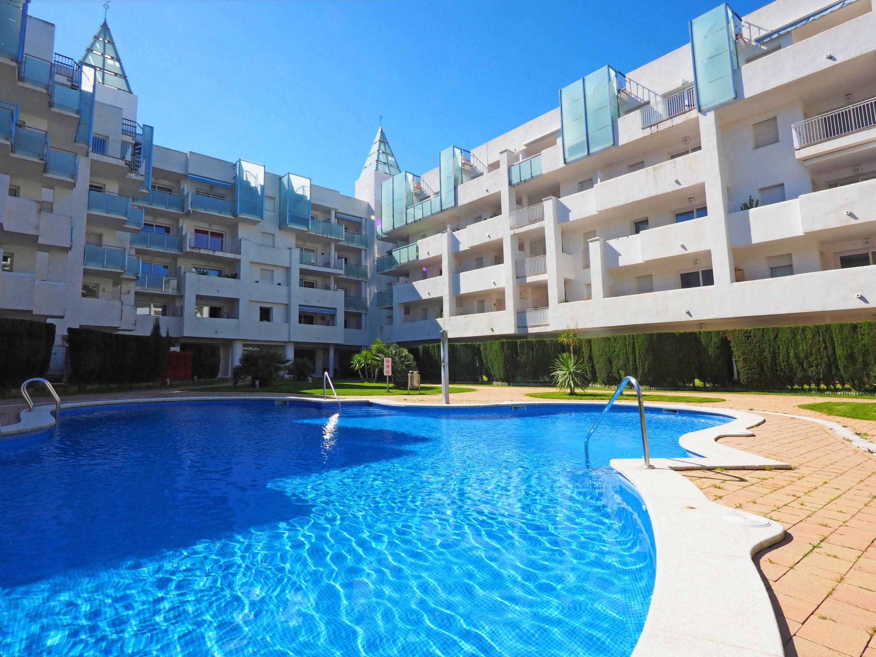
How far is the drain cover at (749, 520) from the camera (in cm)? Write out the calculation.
Edges: (722, 515), (770, 524)
Physical size ~ 37.1 cm
Apparent size = sqrt((770 - 722)**2 + (524 - 515)**2) = 49 px
Focal length ~ 450 px
Distance from the camera = focal length * physical size / apparent size = 450 * 37.1 / 49 = 340.7 cm
